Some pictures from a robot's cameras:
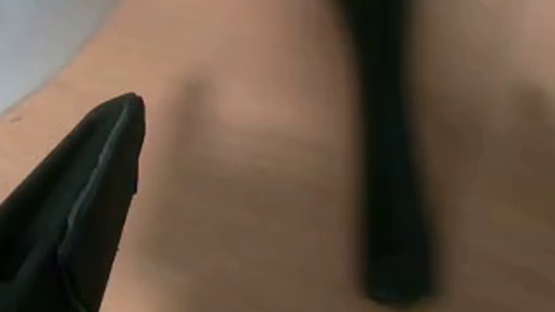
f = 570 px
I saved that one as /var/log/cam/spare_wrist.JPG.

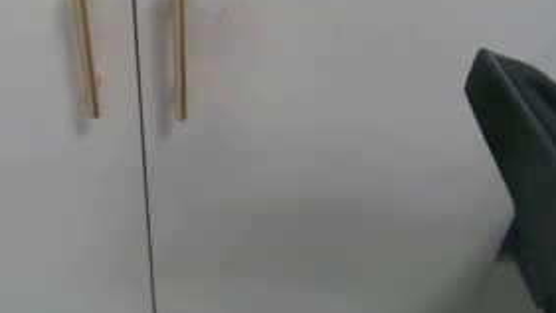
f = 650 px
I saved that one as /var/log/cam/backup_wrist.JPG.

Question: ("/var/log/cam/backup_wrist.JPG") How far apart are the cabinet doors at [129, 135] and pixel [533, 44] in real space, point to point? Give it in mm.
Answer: 382

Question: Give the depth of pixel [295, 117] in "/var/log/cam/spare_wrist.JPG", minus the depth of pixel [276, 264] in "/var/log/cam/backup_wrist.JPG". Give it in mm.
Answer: -597

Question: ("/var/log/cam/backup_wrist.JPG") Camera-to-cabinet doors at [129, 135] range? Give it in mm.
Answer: 631

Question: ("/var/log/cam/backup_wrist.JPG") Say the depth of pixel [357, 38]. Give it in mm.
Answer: 578

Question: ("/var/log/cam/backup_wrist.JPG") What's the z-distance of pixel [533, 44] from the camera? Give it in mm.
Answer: 605

